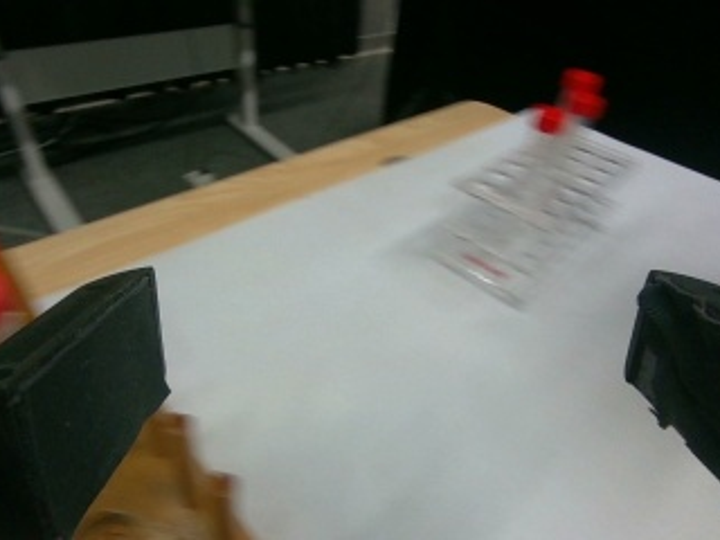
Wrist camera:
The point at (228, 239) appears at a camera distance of 0.39 m.
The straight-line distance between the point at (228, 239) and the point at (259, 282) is 0.06 m.
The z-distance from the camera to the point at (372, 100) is 2.22 m.
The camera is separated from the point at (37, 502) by 0.06 m.
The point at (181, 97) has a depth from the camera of 2.10 m.
